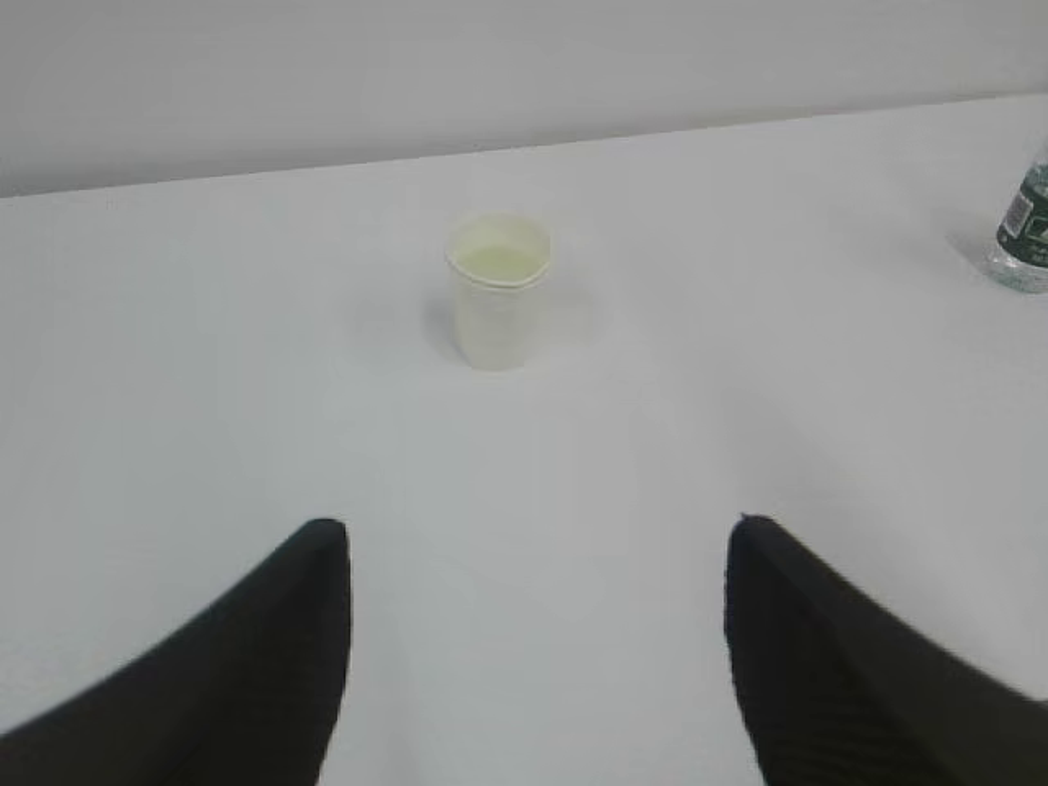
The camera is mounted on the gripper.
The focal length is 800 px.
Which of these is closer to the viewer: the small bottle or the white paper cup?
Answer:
the white paper cup
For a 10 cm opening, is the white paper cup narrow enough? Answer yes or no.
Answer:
yes
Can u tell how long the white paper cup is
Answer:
10.0 cm
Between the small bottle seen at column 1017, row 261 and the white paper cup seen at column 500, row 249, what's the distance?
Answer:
38.5 cm
